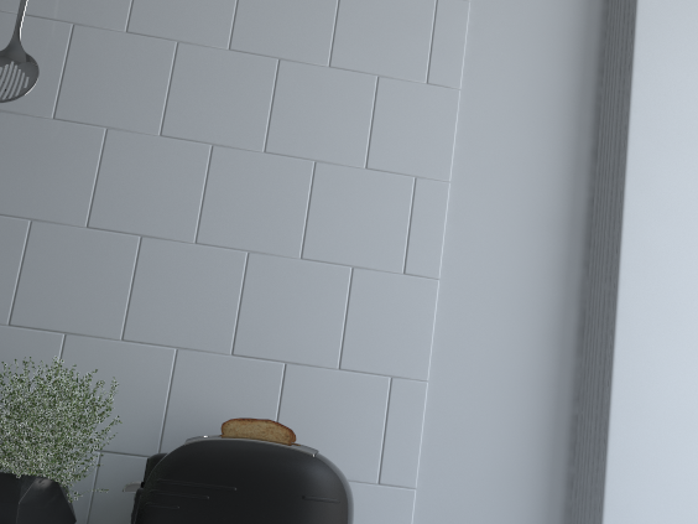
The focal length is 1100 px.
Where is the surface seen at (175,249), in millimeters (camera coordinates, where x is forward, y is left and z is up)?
(1749, 271, 20)

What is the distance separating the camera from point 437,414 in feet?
5.68

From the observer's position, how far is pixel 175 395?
1.70 metres

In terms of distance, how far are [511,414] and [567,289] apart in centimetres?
23

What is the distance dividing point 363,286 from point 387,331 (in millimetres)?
82

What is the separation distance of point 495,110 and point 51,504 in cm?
94

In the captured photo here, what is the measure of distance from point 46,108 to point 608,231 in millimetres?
921

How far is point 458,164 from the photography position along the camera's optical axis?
1828 millimetres

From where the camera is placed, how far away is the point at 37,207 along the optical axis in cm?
175

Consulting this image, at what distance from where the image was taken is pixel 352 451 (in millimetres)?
1703

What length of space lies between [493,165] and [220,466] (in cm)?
70

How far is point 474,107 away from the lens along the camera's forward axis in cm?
185

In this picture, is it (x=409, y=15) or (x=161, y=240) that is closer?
(x=161, y=240)

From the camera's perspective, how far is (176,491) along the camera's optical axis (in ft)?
4.77

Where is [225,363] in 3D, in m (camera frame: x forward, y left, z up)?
(1.72, 0.19, -0.16)

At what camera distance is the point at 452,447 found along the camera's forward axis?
5.64 feet

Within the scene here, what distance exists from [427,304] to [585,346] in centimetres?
27

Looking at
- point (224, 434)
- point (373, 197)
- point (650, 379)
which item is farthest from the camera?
point (373, 197)

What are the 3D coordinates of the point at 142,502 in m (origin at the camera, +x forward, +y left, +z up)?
(1.47, 0.27, -0.31)

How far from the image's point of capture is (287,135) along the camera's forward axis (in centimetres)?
181

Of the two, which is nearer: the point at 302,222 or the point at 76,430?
the point at 76,430

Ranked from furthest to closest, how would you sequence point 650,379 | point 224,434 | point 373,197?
1. point 373,197
2. point 650,379
3. point 224,434

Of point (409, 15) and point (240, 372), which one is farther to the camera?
point (409, 15)
